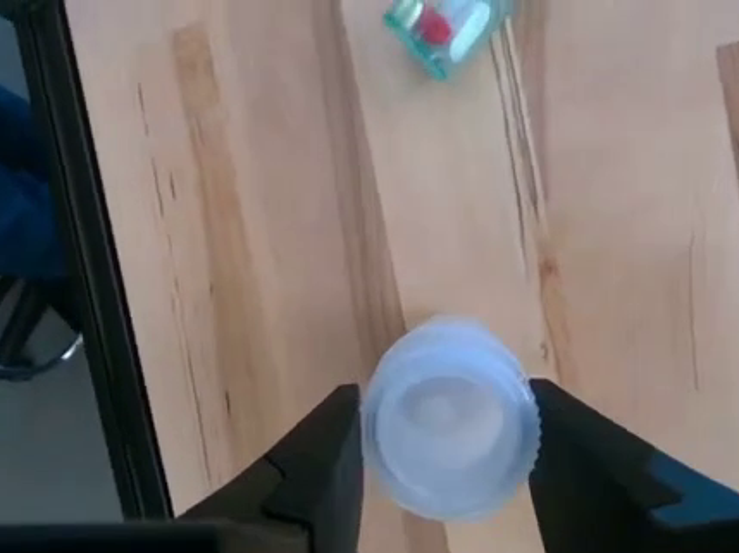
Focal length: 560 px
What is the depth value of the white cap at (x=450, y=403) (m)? 0.095
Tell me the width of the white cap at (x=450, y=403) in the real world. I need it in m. 0.030
